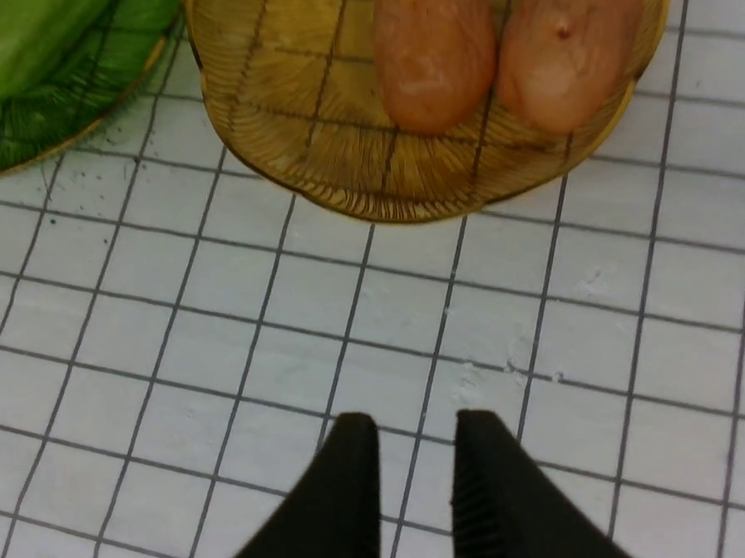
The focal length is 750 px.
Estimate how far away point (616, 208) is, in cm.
39.2
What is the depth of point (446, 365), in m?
0.381
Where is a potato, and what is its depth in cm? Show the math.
Location: (433, 23)
Opposite edges: (372, 47), (495, 47)
Size in pixels = 495 − 372 = 123 px
Real size ≈ 6.1 cm
Depth = focal length × real size ÷ size in pixels = 750 × 6.1 ÷ 123 = 37.2 cm
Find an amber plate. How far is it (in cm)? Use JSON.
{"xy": [278, 12], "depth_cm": 44.9}
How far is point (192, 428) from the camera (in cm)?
39.0
